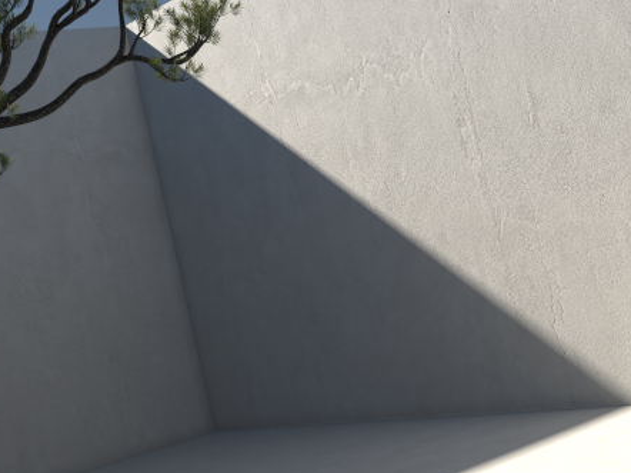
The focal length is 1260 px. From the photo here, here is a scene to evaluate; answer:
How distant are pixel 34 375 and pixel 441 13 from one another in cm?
328

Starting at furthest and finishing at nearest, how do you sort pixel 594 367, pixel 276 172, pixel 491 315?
pixel 276 172, pixel 491 315, pixel 594 367

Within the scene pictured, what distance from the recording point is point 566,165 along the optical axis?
19.4ft

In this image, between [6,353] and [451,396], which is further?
[6,353]

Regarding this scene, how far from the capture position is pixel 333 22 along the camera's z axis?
273 inches

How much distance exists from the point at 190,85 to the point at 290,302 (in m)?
1.54

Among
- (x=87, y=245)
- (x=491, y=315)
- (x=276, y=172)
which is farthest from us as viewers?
(x=87, y=245)

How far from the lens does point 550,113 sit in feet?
19.5

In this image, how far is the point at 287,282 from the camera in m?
7.56

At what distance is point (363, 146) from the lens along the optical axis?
6904mm

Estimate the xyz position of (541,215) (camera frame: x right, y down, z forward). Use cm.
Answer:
(108, -10, 606)

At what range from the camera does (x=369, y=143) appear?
6867mm

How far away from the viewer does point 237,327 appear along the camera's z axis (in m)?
8.00

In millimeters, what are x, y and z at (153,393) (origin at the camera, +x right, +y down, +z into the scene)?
(-1049, 1017, 8111)

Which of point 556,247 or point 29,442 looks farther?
point 29,442

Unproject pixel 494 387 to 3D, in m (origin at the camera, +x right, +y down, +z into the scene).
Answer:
(0.91, 0.77, 6.45)

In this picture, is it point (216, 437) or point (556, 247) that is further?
point (216, 437)

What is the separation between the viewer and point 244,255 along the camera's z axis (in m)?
7.83

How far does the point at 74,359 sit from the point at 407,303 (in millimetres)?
2246

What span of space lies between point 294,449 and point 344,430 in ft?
1.35

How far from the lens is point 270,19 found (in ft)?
24.0

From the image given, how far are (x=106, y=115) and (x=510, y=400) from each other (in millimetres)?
3388

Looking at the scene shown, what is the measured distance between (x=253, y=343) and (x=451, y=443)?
2325 millimetres
